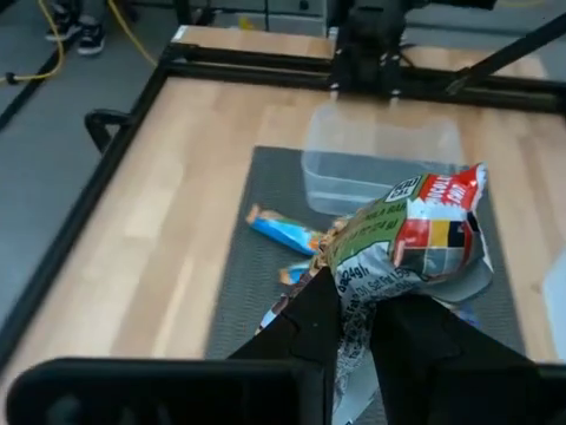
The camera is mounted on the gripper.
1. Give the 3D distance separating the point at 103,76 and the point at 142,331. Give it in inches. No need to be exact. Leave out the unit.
81
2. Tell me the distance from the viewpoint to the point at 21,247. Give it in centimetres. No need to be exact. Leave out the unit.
147
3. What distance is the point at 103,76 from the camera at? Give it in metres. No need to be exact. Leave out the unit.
2.11
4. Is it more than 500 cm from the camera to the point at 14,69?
no
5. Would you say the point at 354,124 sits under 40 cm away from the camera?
no
